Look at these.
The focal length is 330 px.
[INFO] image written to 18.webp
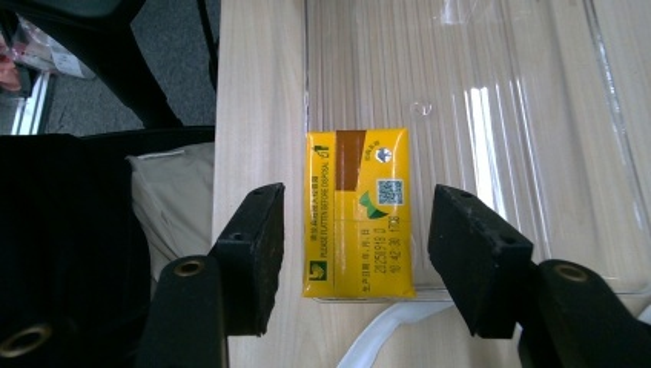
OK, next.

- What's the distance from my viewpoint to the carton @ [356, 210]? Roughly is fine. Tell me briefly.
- Approximately 5 in.
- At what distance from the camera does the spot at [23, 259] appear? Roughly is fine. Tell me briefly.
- About 9 in from the camera.
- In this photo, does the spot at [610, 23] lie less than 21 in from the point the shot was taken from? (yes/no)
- Yes.
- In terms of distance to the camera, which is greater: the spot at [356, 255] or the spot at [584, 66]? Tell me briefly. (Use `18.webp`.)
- My answer is the spot at [584, 66].
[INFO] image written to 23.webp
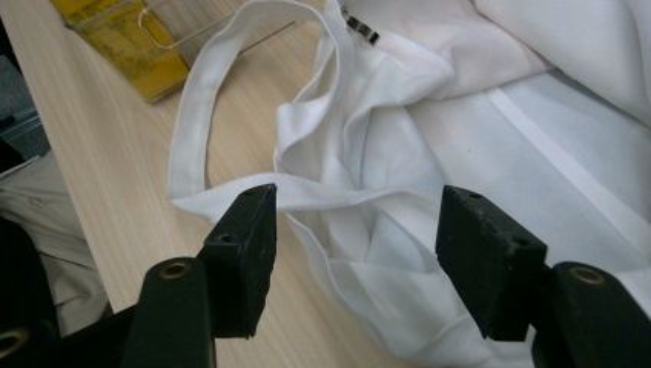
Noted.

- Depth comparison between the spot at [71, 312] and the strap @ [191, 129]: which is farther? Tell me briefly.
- The spot at [71, 312] sits farther back.
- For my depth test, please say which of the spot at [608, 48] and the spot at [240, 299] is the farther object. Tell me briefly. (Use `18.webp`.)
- My answer is the spot at [608, 48].
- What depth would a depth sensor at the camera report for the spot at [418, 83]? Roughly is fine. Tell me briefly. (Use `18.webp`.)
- 10 in, roughly.
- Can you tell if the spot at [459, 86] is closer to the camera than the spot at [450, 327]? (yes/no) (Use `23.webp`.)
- No.
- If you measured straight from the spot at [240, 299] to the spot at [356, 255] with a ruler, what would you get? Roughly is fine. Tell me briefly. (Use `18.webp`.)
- Roughly 2 in.
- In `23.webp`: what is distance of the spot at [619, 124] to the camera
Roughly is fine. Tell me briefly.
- Maybe 8 in.
